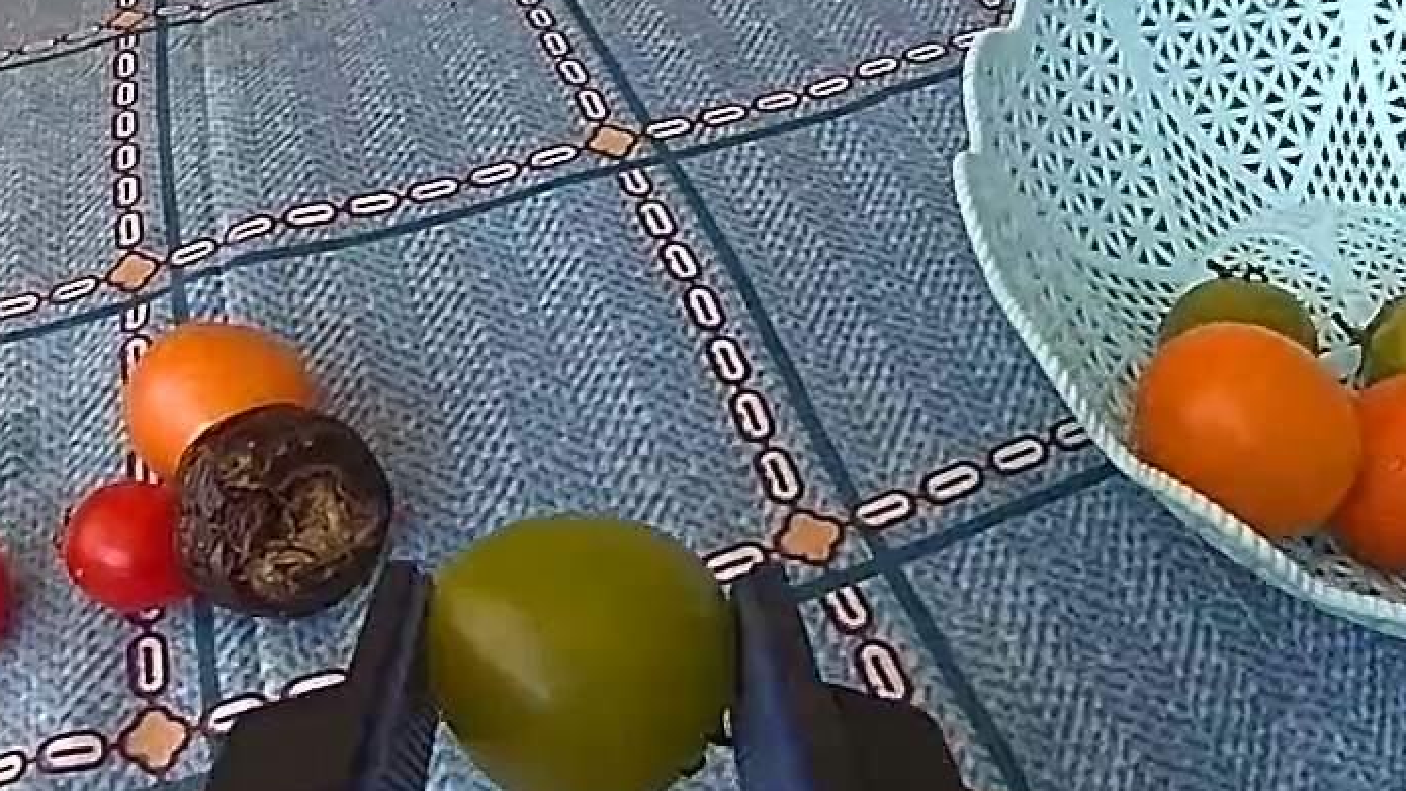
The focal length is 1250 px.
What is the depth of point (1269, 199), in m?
0.283
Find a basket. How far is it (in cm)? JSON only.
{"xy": [1289, 102], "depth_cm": 28.8}
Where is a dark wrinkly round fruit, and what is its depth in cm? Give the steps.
Location: (278, 496)
Endpoints: (174, 509), (391, 509)
Span in the image = 391 - 174 = 217 px
True span: about 3.9 cm
Depth = focal length * true span / span in the image = 1250 * 3.9 / 217 = 22.5 cm
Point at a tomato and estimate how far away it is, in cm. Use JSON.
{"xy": [120, 559], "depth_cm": 21.3}
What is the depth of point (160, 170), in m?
0.327
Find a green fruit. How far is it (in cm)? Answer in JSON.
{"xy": [581, 642], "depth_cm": 10.7}
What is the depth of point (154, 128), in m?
0.342
